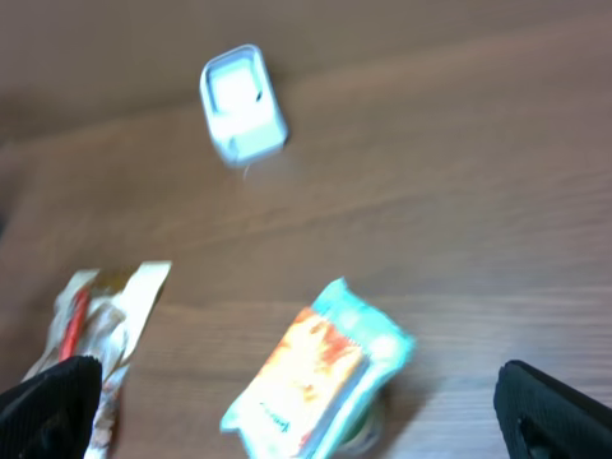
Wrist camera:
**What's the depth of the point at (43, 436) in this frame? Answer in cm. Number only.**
7.7

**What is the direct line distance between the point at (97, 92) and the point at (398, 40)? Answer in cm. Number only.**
52.0

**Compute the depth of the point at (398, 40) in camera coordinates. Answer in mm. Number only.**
570

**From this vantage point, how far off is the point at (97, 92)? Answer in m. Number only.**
0.721

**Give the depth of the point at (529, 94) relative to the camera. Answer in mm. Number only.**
475

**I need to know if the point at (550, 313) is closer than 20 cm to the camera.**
no

